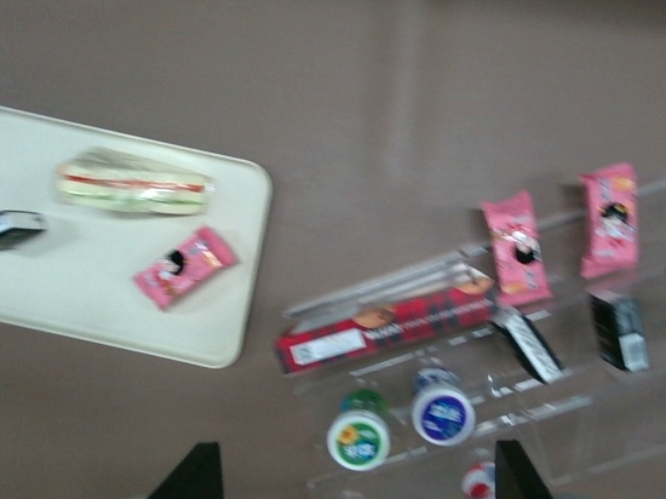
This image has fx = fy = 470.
<question>How far should the jaws open to grab the sandwich at pixel <136, 185>?</question>
<answer>71 millimeters</answer>
<question>How long is the sandwich at pixel <136, 185> at its longest point?</question>
<answer>178 millimeters</answer>
<question>Compute the depth of the cream-beige tray at pixel <72, 298> in camera coordinates.</question>
<answer>600 millimeters</answer>
